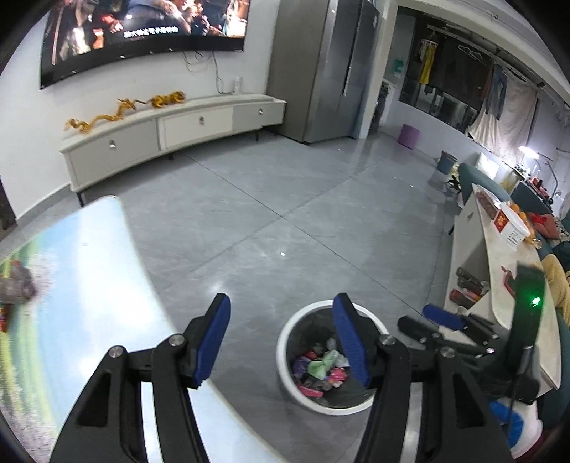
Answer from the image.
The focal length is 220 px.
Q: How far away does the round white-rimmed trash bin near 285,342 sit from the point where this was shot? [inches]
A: 15 inches.
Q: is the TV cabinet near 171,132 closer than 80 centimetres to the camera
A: No.
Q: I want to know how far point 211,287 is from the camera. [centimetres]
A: 72 centimetres.
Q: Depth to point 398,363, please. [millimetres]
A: 61 millimetres.
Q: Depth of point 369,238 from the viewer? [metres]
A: 1.04 metres.
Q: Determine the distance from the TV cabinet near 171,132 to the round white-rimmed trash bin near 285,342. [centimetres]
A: 138 centimetres.
